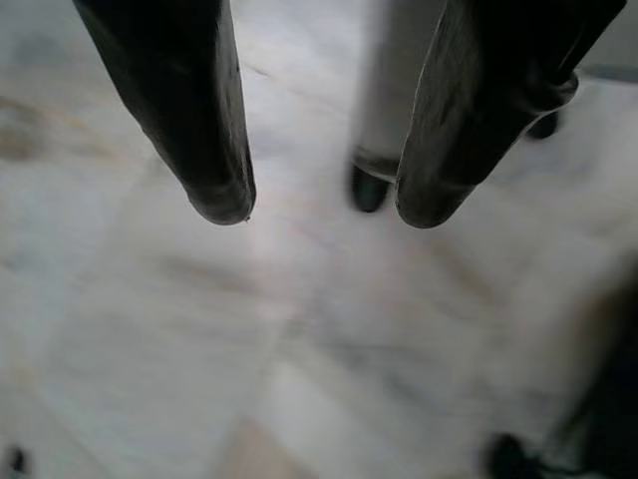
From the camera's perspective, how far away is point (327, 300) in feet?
1.946

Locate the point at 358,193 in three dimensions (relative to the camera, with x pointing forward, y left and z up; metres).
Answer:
(0.585, -0.056, 0.077)

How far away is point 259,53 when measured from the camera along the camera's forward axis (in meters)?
0.581

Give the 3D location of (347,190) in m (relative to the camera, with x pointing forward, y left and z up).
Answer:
(0.589, -0.041, 0.081)

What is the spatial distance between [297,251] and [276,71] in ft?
0.868

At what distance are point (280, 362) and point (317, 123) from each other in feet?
1.167

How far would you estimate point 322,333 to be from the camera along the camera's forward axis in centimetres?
59.3

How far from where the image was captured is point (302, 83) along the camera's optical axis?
584 millimetres

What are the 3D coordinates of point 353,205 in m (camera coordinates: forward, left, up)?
(0.589, -0.049, 0.060)

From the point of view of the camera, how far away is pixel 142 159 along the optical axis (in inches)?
24.12

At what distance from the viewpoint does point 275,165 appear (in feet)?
1.932

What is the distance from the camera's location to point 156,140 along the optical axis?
0.226 ft

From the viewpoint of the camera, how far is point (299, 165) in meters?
0.589

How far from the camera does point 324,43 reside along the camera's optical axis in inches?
22.83
